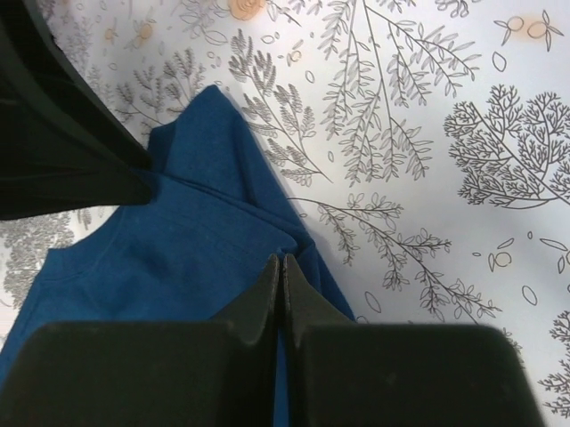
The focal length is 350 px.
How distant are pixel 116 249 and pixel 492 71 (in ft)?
0.74

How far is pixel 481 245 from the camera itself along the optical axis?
5.80 inches

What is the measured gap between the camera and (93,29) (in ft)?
0.93

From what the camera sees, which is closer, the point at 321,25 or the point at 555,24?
the point at 555,24

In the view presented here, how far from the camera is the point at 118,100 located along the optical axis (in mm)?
261

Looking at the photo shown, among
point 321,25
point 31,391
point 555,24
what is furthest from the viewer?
point 321,25

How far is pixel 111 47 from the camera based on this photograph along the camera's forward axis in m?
0.27

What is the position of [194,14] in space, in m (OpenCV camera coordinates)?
(-0.061, -0.136, 0.233)

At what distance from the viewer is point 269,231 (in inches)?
7.08

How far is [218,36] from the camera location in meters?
0.22

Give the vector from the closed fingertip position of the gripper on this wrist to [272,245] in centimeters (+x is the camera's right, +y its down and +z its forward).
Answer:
(-0.5, -0.5, 2.9)

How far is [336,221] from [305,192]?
0.02m

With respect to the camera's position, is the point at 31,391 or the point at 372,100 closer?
the point at 31,391

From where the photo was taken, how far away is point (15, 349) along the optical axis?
28.0 cm

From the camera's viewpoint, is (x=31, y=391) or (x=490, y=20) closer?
(x=31, y=391)

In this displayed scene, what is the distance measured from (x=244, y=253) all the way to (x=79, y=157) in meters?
0.09

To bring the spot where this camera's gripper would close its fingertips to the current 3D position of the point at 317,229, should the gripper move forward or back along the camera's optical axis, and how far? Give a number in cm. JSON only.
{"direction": "forward", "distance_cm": 3.2}

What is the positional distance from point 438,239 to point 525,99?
0.07 m

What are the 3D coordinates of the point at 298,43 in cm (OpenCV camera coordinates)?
(0.8, -9.8, 19.5)

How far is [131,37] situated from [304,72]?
15.4cm

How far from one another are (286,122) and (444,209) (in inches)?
3.72

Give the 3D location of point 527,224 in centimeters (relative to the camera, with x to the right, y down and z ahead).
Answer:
(9.8, 0.3, 14.1)

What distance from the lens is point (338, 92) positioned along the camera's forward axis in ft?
0.60

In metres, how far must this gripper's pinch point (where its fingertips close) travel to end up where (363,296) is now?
0.05

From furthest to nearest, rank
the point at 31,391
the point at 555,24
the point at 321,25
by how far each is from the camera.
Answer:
the point at 321,25 > the point at 555,24 > the point at 31,391

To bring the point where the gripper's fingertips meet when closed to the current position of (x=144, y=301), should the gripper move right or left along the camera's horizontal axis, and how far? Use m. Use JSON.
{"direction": "left", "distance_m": 0.083}

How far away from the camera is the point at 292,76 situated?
7.67 inches
